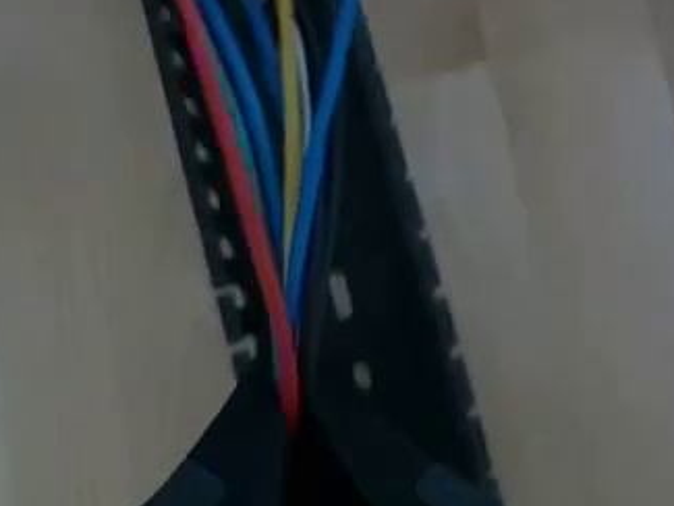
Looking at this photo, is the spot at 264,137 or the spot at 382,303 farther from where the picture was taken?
the spot at 382,303

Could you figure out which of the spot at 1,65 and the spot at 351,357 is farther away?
the spot at 1,65

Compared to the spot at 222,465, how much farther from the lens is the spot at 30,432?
14.1 centimeters

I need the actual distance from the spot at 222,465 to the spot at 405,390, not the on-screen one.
10.8 centimeters

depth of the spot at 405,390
17.5 centimeters

